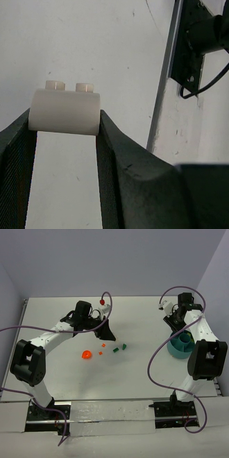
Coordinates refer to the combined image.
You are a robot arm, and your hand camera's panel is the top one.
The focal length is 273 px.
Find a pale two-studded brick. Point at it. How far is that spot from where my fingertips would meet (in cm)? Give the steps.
Where the fingertips would meet: at (65, 113), depth ≈ 14.9 cm
Pale two-studded brick: at (64, 111), depth ≈ 12.2 cm
Forward = object depth - fingertip depth = 12.2 - 14.9 = -2.7 cm
Right of the fingertips ≈ 0.0 cm
Down from the fingertips ≈ -0.4 cm
Total distance = sqrt(forward^2 + right^2 + down^2) = sqrt((-2.7)^2 + 0.0^2 + (-0.4)^2) = 2.7 cm
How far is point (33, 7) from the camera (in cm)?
34.0
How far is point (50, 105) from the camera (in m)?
0.123
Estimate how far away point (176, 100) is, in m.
0.474
